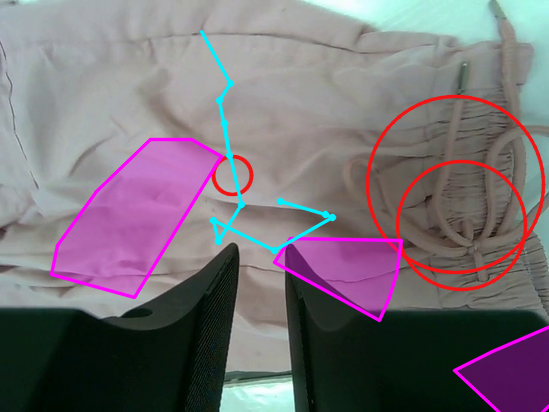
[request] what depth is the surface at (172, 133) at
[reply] around 0.226 meters
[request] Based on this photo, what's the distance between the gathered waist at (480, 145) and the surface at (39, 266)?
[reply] around 0.388 meters
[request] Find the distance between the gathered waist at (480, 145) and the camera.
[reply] around 0.181 meters
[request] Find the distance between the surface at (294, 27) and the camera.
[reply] around 0.176 meters
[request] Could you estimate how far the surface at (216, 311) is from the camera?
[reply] around 0.094 meters
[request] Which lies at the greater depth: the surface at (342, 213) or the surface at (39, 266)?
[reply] the surface at (39, 266)
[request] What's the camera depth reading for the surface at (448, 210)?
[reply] around 0.196 meters
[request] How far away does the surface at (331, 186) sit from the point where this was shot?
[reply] around 0.198 meters
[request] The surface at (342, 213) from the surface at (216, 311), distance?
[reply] around 0.126 meters
